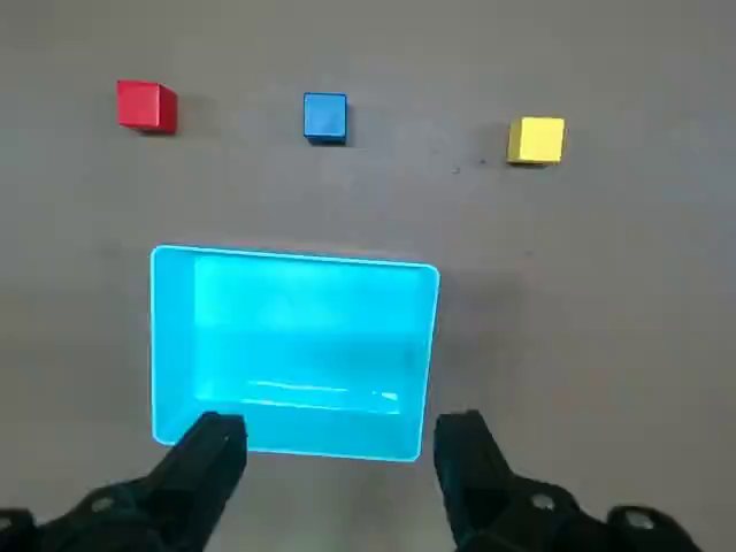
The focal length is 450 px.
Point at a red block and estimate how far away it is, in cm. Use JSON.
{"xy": [146, 104], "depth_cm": 50.9}
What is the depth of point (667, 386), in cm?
62.6
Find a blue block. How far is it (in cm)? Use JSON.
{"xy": [326, 109], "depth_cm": 50.9}
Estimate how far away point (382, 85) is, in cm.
55.1
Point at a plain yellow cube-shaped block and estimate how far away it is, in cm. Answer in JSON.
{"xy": [535, 137], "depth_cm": 51.6}
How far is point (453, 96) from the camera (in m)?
0.553
